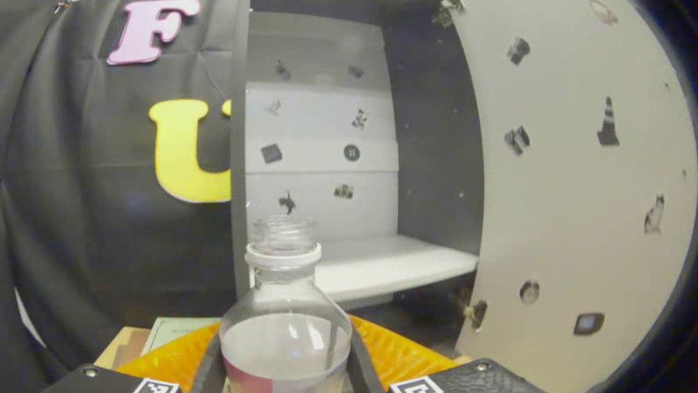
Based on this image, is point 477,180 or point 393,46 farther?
point 393,46

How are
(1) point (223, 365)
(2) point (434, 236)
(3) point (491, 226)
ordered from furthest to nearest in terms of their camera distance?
1. (2) point (434, 236)
2. (3) point (491, 226)
3. (1) point (223, 365)

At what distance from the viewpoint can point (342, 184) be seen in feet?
2.076

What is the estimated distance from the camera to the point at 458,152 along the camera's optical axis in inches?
19.12

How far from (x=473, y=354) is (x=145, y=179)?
0.880m

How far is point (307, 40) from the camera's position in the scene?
59.2 centimetres

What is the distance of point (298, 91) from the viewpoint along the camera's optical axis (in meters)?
0.588

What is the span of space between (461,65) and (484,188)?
24.6 cm

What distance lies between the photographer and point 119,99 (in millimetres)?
551

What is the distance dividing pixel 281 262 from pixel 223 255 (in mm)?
685

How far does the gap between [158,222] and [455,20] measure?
87.0cm

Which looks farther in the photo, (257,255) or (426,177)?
(426,177)

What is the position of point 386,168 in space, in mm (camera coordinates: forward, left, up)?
(675, -92, 77)

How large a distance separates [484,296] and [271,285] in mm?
421

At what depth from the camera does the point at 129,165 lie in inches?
22.48

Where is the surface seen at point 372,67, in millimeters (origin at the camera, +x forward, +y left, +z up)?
(664, -77, 379)

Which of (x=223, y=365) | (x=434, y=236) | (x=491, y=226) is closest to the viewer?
(x=223, y=365)

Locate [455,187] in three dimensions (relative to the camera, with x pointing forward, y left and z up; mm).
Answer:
(504, -203, 17)

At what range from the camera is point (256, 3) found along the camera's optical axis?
483 mm

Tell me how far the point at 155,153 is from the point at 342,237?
54.9 cm

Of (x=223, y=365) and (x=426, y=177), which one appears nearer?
(x=223, y=365)

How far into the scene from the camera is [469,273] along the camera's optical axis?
446 millimetres

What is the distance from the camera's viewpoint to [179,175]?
2.060ft
